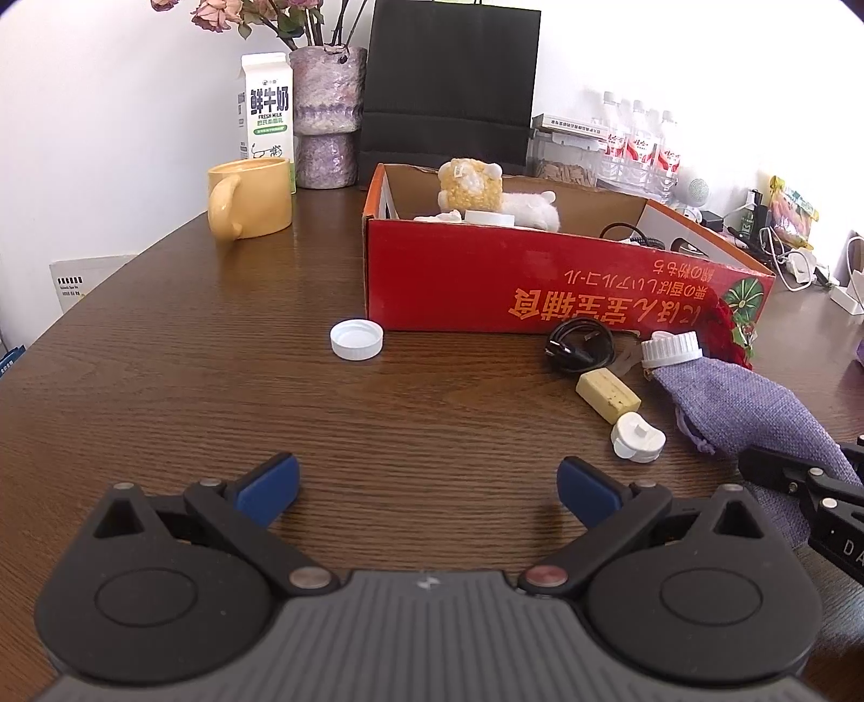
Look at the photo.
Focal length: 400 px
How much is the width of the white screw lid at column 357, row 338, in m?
Around 0.030 metres
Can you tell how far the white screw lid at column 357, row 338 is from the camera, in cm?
Around 22.4 centimetres
